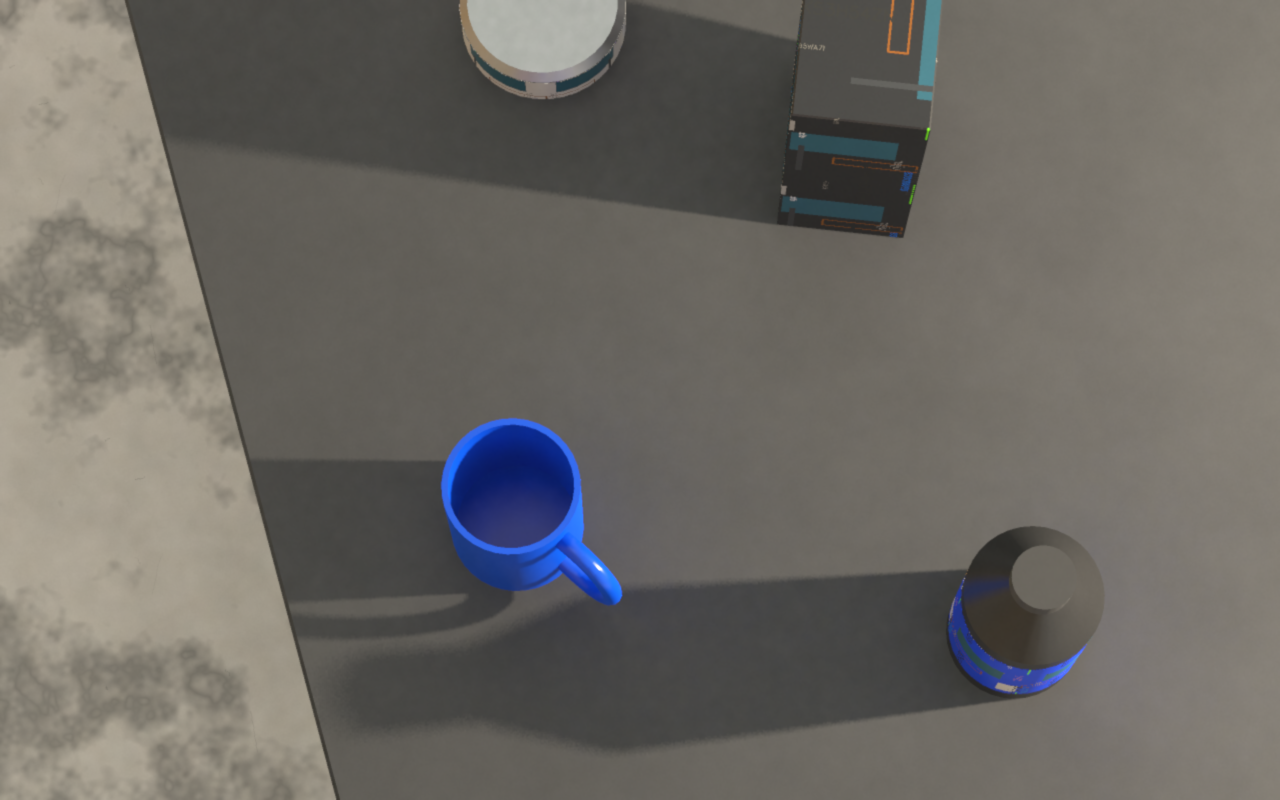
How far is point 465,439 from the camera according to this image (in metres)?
1.734

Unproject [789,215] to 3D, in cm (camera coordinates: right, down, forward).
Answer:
(7.6, -9.4, 183.8)

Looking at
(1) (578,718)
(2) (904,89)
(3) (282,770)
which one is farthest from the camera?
(3) (282,770)

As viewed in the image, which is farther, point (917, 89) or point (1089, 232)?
point (1089, 232)

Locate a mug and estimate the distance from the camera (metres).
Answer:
(520, 507), 1.817 metres

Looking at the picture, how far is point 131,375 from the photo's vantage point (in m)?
2.555

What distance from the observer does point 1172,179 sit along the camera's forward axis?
1.863 meters

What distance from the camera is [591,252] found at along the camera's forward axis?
1853 mm

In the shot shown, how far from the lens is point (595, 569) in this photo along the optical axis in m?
1.733

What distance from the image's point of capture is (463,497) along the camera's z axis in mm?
1817

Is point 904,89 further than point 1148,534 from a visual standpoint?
No

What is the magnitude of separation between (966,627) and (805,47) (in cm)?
28.5

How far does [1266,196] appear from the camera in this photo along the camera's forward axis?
6.104 ft

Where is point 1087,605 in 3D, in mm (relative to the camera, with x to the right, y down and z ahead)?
(209, 96, 1695)

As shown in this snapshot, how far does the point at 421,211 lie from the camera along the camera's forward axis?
185.8 centimetres

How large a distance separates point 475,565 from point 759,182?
0.254 meters

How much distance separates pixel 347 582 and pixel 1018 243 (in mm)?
383

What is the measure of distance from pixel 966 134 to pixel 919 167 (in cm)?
13.8
